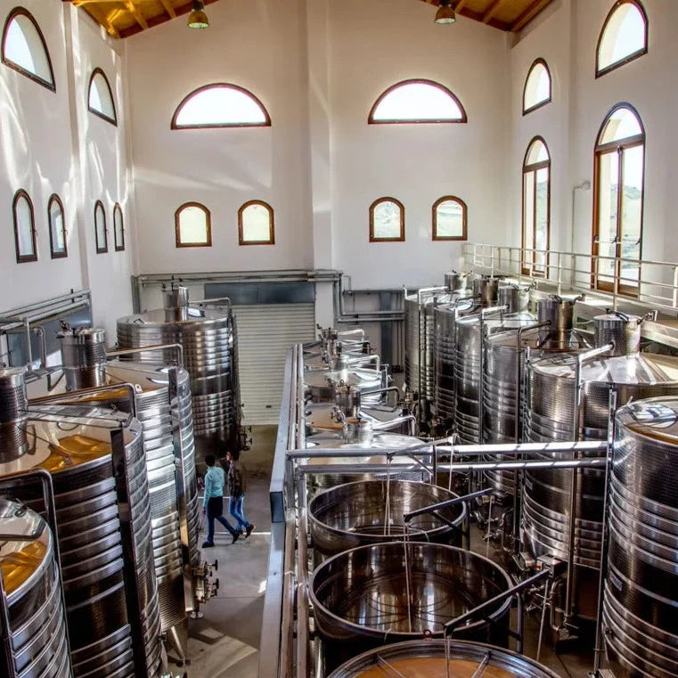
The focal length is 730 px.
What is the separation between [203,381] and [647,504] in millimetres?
8274

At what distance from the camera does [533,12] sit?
1444 centimetres

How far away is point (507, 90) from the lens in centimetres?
1617

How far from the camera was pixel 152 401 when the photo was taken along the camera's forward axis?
6672 mm

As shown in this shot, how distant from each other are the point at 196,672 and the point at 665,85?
878cm

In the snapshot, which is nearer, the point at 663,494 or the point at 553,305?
the point at 663,494

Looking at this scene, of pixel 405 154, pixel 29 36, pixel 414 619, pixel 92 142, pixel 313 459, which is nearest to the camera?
pixel 414 619

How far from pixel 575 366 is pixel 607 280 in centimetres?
642

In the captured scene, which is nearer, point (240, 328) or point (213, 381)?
point (213, 381)

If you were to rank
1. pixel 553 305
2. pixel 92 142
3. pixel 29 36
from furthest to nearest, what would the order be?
pixel 92 142
pixel 29 36
pixel 553 305

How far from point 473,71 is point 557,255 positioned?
5283 mm

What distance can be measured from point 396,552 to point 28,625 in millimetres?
1699

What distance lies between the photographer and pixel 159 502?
6.71 m

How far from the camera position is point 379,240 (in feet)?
54.3

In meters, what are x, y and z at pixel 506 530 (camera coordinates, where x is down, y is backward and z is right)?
(2.10, -8.05, 1.84)

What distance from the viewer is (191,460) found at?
7.59 m

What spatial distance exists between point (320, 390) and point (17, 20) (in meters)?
6.87

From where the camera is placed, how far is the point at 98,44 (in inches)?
547

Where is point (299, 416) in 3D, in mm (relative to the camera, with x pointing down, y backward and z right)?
(630, -5969, -319)

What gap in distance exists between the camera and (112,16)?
14305 mm

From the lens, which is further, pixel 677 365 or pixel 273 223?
pixel 273 223

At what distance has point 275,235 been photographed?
53.8ft

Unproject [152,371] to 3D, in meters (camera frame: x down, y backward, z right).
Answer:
(0.33, -7.39, -1.88)
